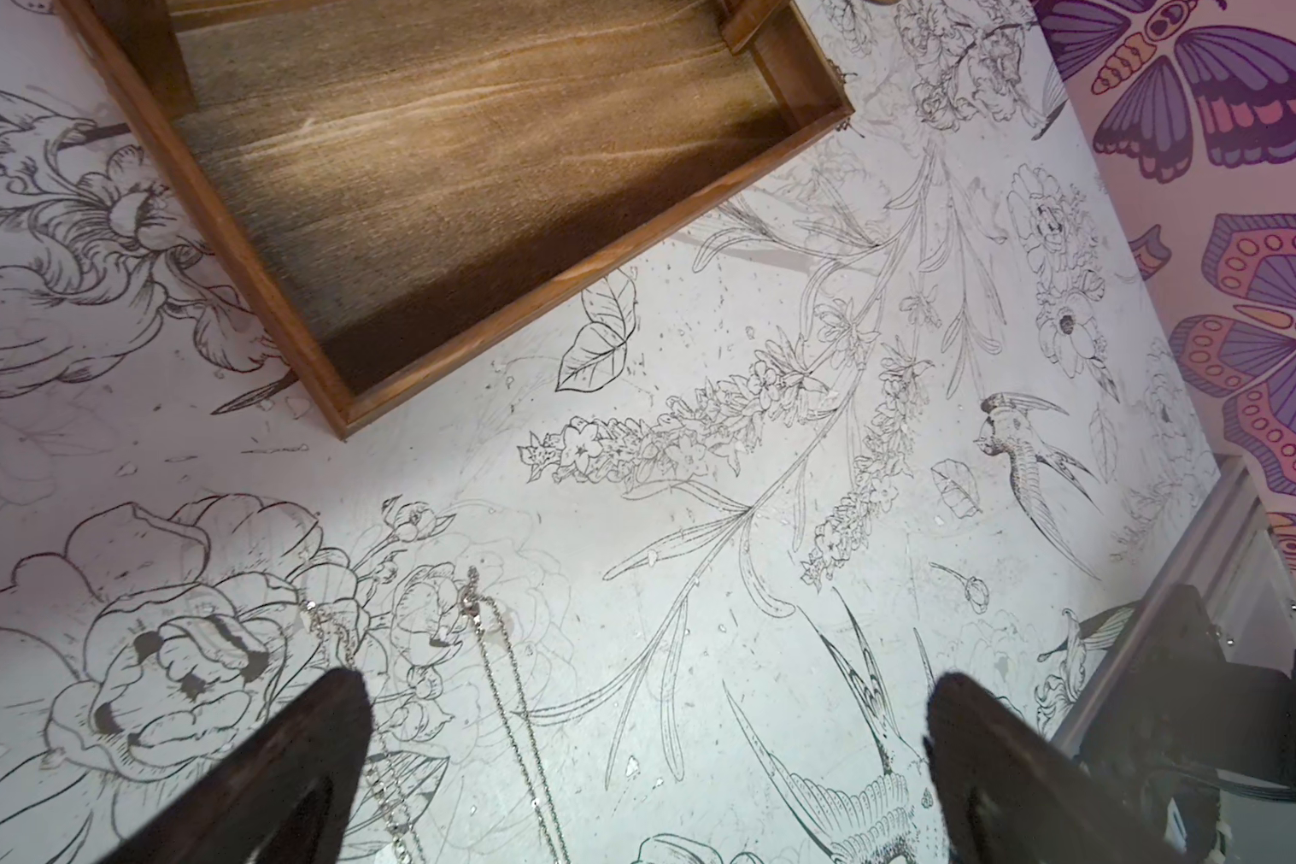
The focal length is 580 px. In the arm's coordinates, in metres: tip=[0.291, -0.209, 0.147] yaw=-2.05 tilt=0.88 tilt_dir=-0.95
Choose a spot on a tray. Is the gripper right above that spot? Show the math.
Tray: pixel (430, 123)
Going straight down, the gripper lands at: (472, 624)
Gap right in the picture ≈ -0.034 m
Gap up in the picture ≈ 0.185 m
Picture right, in the arm's axes = (cos(yaw), sin(yaw)) = (cos(-2.05), sin(-2.05)) = (-0.461, -0.887)
Picture up, in the arm's axes = (-sin(yaw), cos(yaw)) = (0.887, -0.461)
Move = gap right × picture right + gap up × picture up = -0.034 × (-0.461, -0.887) + 0.185 × (0.887, -0.461) = (0.180, -0.055) m
Target = tip + move = (0.291, -0.209) + (0.180, -0.055) = (0.471, -0.264) m
Distance to move = √(0.180² + (-0.055)²) = 0.188 m
Lined up (within 0.02 m)? 0.188 ≥ 0.02, so no
